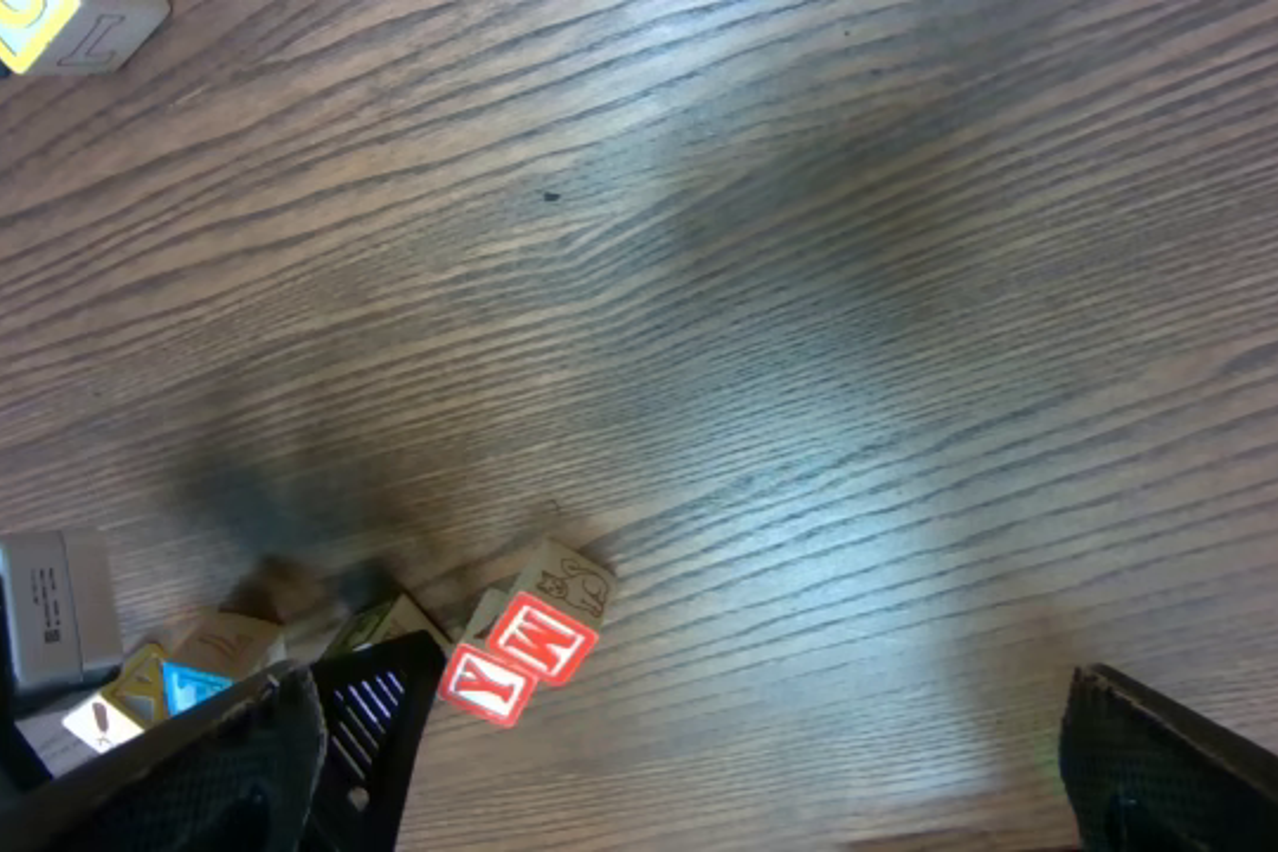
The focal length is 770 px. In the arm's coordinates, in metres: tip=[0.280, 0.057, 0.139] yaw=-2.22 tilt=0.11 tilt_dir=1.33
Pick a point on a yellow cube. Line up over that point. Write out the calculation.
Yellow cube: at (55, 36)
Spot straight below the gripper: (741, 314)
Offset right in the picture ≈ -0.168 m
Offset up in the picture ≈ 0.074 m
Picture right, in the arm's axes = (cos(yaw), sin(yaw)) = (cos(-2.22), sin(-2.22)) = (-0.605, -0.797)
Picture up, in the arm's axes = (-sin(yaw), cos(yaw)) = (0.797, -0.605)
Move = offset right × picture right + offset up × picture up = -0.168 × (-0.605, -0.797) + 0.074 × (0.797, -0.605) = (0.161, 0.089) m
Target = tip + move = (0.280, 0.057) + (0.161, 0.089) = (0.441, 0.146) m
Distance to move = √(0.161² + 0.089²) = 0.184 m
Lined up already (within 0.02 m)? 0.184 ≥ 0.02, so no
